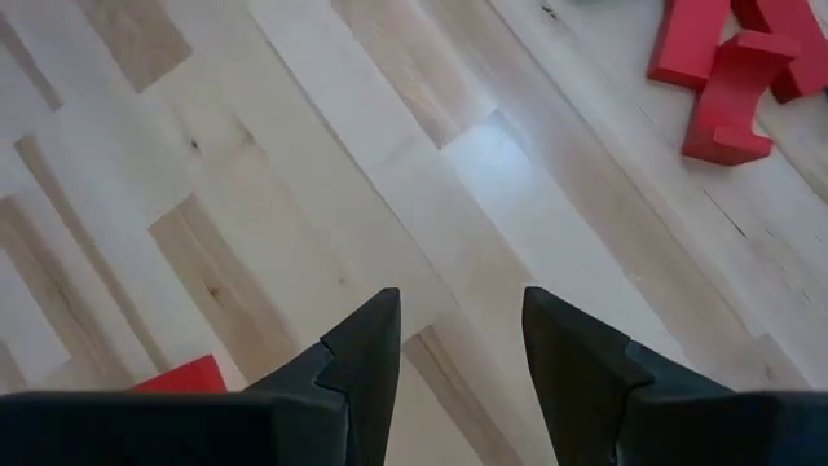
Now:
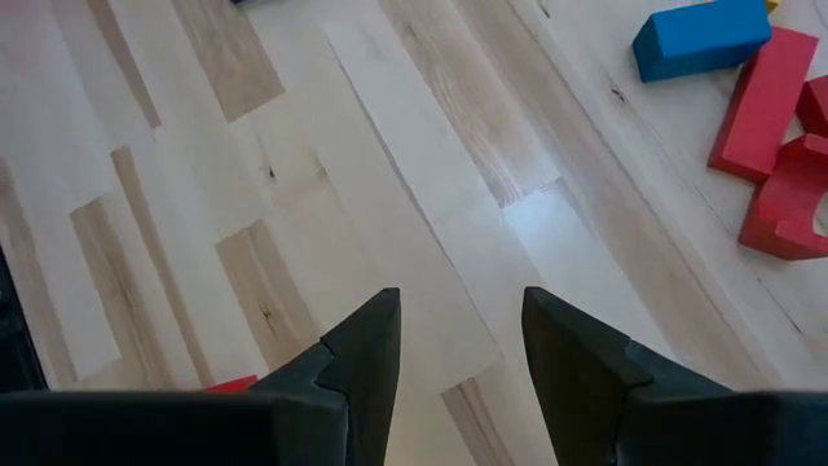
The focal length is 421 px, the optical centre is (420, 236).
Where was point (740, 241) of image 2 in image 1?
[684, 153]
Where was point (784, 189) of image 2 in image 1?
[723, 93]
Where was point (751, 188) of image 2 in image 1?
[690, 96]
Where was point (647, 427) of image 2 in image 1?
on the gripper
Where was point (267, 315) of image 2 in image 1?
[213, 292]
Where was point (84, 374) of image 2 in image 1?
[38, 376]
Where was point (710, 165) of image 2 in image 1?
[648, 76]
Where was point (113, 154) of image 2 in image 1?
[16, 144]
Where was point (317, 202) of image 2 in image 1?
[247, 168]
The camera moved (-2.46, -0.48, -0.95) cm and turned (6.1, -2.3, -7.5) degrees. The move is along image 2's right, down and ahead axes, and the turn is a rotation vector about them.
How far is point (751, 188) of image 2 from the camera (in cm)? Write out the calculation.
Same point in image 1: (690, 96)
Lens distortion: small
Without the rotation = (690, 96) rotated by (-6.1, 2.3, 7.5) degrees = (721, 178)
Shift in x = 721 - 751 = -30 px
Pixels from centre = 721 - 420 = 301 px
Depth = (focal length · move right - pixels from centre · move ahead) / shift = (421 · (-2.46) - 301 · (-0.95)) / (-30) = (-1035.66 - (-285.95)) / (-30) = -749.71 / (-30) = 25.0 cm
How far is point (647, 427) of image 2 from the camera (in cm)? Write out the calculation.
Same point in image 1: it moves with the camera, so can't triangulate
Depth ≈ 5.8 cm
